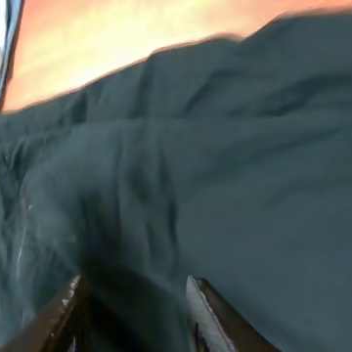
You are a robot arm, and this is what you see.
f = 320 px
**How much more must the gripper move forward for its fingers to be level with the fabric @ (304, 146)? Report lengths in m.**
The fabric @ (304, 146): 0.090 m.

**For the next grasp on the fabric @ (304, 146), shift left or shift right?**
Right, I think.

